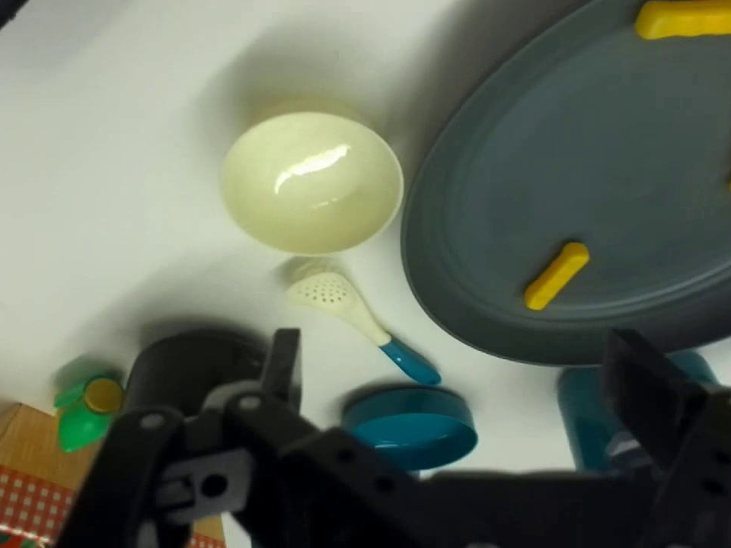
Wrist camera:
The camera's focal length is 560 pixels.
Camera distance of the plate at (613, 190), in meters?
Estimated at 0.305 m.
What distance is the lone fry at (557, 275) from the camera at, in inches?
About 13.3 in from the camera.
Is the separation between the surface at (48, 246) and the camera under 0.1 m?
Nope.
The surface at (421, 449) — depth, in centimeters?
About 50.0 cm.
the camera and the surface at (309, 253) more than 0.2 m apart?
Yep.
